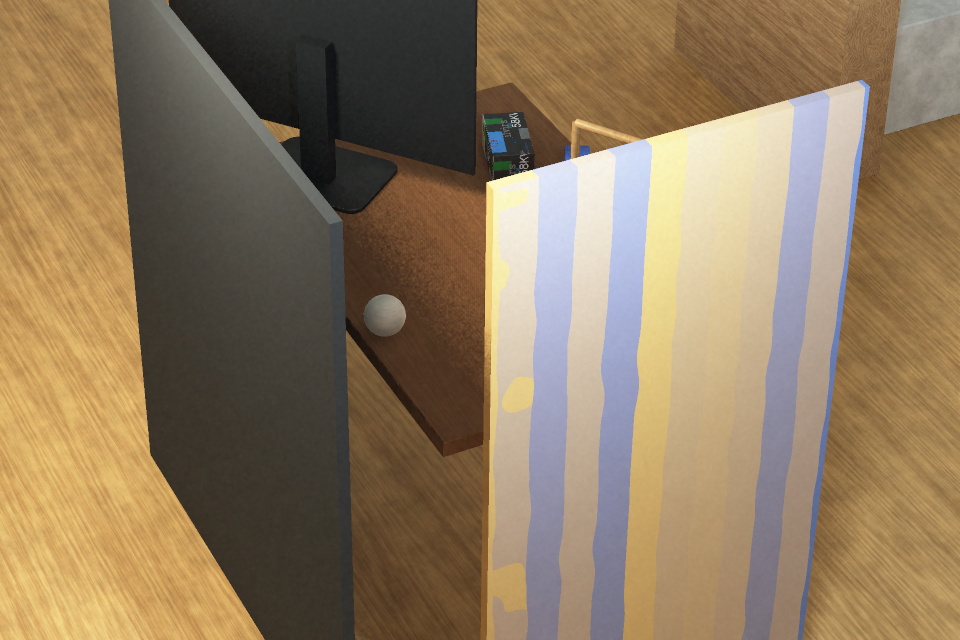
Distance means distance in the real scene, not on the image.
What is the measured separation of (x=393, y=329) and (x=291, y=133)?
5.722 ft

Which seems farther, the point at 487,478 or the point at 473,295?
the point at 473,295

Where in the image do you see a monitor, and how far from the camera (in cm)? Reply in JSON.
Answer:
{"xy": [351, 81], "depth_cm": 412.1}

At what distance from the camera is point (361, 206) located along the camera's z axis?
4182mm

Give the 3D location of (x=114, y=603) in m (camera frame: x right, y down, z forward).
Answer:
(-0.640, 0.497, 4.313)

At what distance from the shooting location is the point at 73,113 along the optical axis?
5598 mm

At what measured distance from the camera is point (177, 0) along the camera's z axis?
4.189m

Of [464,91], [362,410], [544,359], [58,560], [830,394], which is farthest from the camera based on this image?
[362,410]

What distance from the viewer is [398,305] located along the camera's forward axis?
12.717ft

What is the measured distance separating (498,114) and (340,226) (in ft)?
3.326

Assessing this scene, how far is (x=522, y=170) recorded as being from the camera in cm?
423.9

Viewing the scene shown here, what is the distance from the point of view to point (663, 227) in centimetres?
341.8

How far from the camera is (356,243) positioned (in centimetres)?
411.1

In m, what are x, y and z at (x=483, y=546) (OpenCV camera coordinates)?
(0.005, 0.334, 3.630)

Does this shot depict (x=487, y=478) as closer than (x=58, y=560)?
Yes

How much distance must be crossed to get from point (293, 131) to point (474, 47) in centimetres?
162.8

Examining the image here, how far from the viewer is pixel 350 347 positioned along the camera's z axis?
193.25 inches

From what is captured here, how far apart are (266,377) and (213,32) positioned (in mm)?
704
